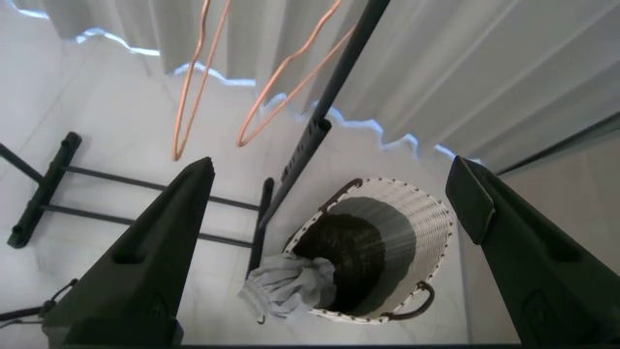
What distance separates pixel (201, 147) from the camera? A rough figure will do. -> Relative to the camera, pixel (201, 147) sits at a depth of 1255 mm.
Which of these two is further from the camera: pixel (28, 214), pixel (97, 42)? -> Of the pair pixel (28, 214) and pixel (97, 42), the one farther out is pixel (97, 42).
From where this photo was taken, how far away is pixel (79, 127)? A rough figure will do. -> Pixel (79, 127) appears at a camera distance of 1154 mm.
Which sits closer to the camera, pixel (421, 68) or pixel (398, 109), in this frame? -> Between pixel (421, 68) and pixel (398, 109), the one closer to the camera is pixel (421, 68).
Along the viewing direction, how far away is pixel (589, 120)? A rough figure will do. -> Judging by eye, pixel (589, 120) is 1143 mm from the camera.
how far away is pixel (589, 120) from pixel (79, 127)
A rough figure will do. -> Pixel (79, 127) and pixel (589, 120) are 1890 mm apart.
